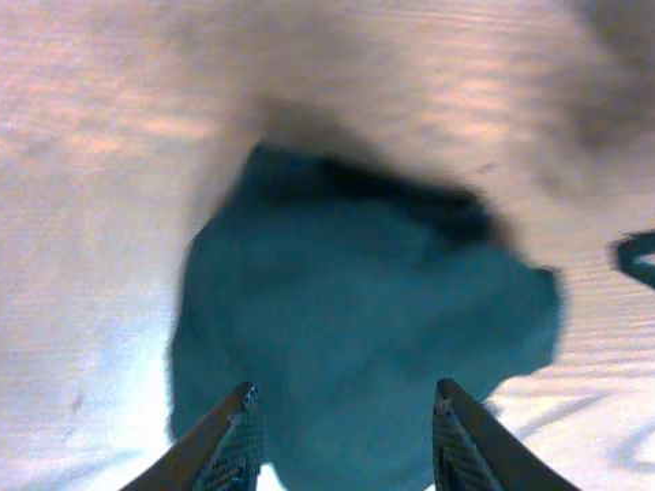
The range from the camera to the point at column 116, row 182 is 0.270 metres.
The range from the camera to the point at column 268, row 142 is 0.281 metres.
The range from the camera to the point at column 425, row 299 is 0.287 metres.
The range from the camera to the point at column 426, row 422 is 0.284 metres.
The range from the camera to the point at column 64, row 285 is 0.265 metres.
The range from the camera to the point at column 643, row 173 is 0.312 metres.
